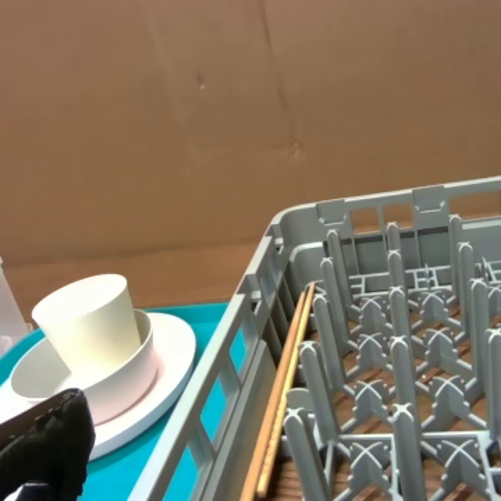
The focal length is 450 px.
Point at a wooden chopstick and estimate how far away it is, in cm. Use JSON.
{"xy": [288, 352], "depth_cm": 36.7}
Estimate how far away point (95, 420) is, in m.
0.35
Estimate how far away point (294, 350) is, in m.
0.37
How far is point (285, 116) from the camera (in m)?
0.58
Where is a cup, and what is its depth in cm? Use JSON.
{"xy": [84, 317], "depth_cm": 35.4}
